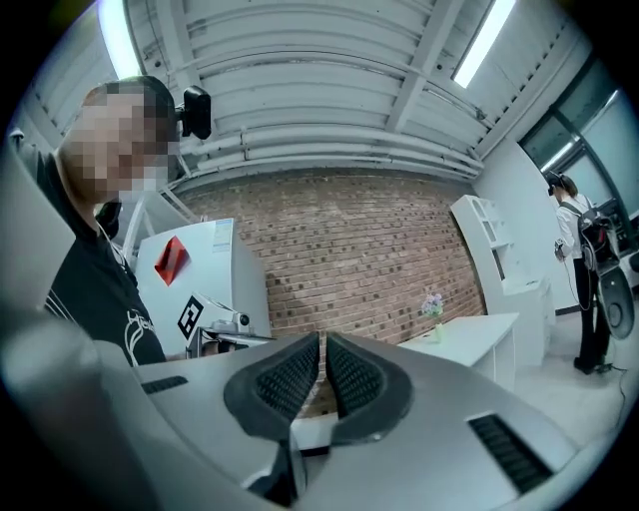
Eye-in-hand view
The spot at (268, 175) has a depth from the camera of 5 feet.
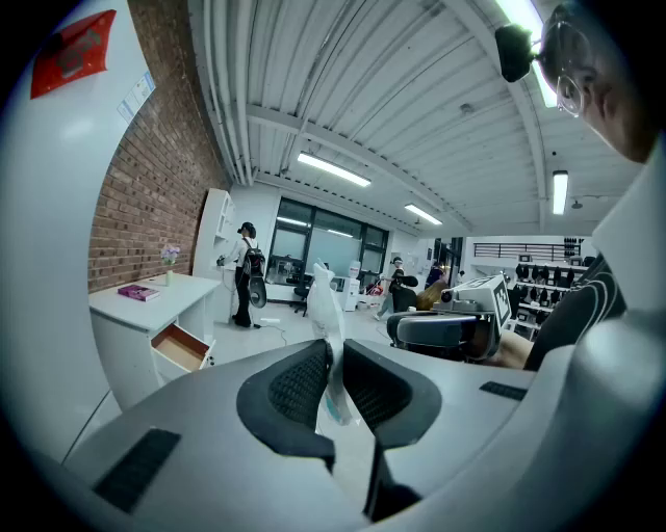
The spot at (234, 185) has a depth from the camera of 10 feet.
